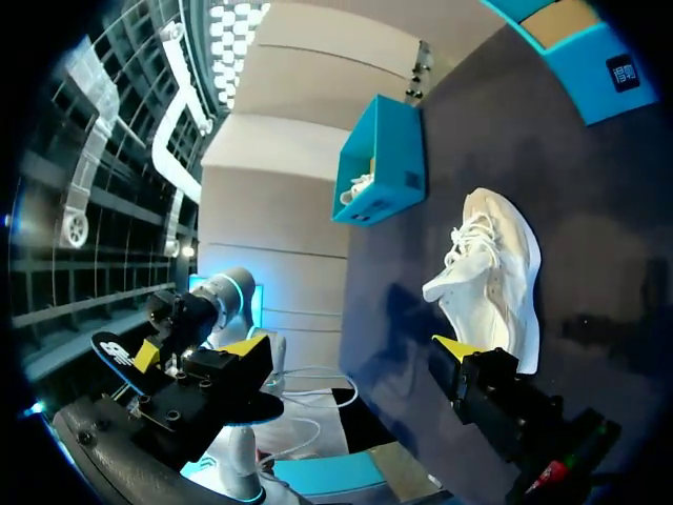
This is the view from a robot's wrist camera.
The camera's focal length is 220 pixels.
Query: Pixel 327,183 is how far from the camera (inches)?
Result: It's about 69.9 in away.
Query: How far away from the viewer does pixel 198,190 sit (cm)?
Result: That's 529.1 cm.
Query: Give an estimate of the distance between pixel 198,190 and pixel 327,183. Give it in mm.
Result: Around 5806 mm, point to point.
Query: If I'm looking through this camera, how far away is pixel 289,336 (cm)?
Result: Roughly 185.9 cm.
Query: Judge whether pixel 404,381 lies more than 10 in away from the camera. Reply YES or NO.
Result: YES
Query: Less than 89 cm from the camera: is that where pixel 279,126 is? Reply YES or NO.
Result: NO
